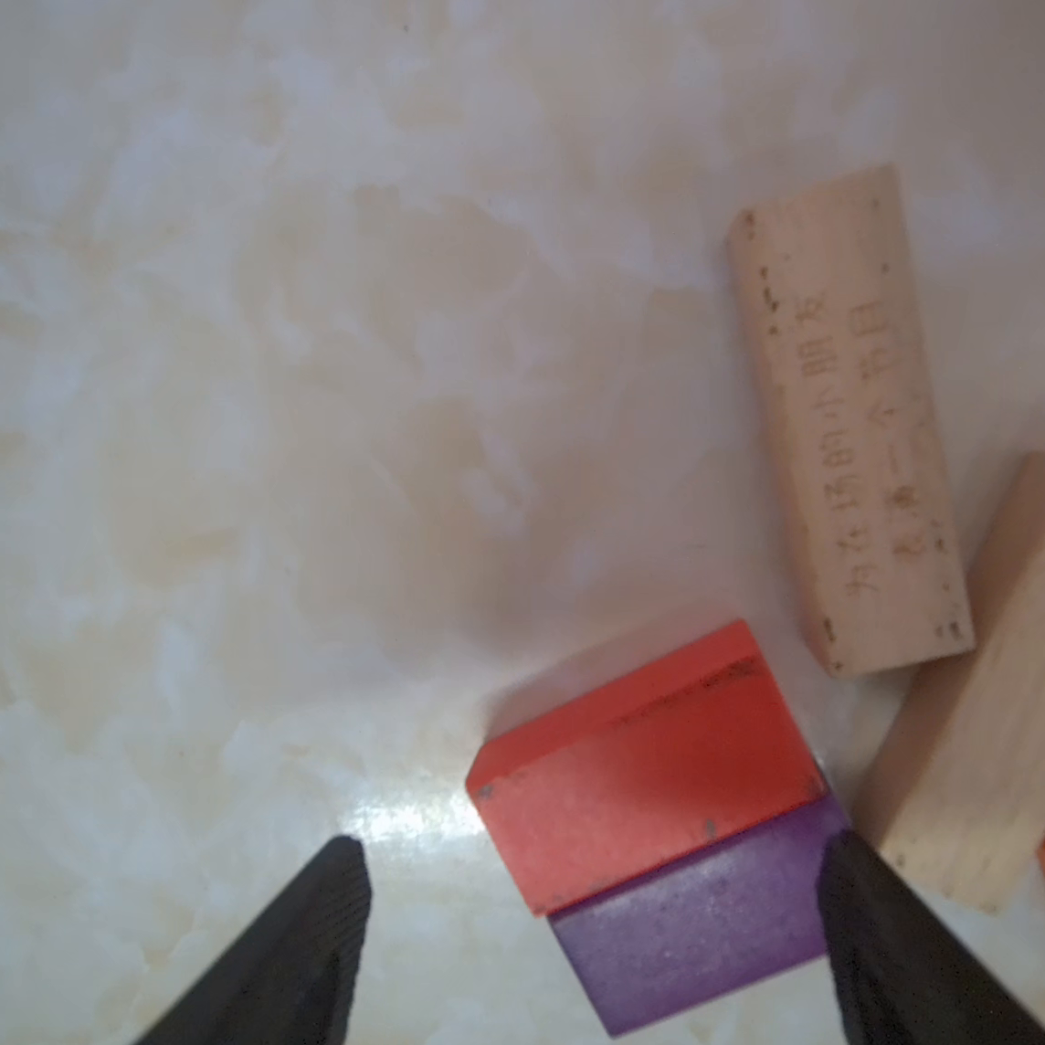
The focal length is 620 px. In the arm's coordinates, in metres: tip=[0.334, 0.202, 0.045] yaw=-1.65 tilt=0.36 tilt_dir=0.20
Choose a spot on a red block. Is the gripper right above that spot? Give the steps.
Red block: pixel (634, 759)
Where the gripper would land: (597, 796)
Offset right in the picture ≈ 0.006 m
Offset up in the picture ≈ 0.008 m
Picture right, in the arm's axes = (cos(yaw), sin(yaw)) = (cos(-1.65), sin(-1.65)) = (-0.079, -0.997)
Picture up, in the arm's axes = (-sin(yaw), cos(yaw)) = (0.997, -0.079)
Move = offset right × picture right + offset up × picture up = 0.006 × (-0.079, -0.997) + 0.008 × (0.997, -0.079) = (0.008, -0.007) m
Target = tip + move = (0.334, 0.202) + (0.008, -0.007) = (0.342, 0.195) m
Distance to move = √(0.008² + (-0.007)²) = 0.011 m
Lined up (within 0.02 m)? 0.011 < 0.02, so yes
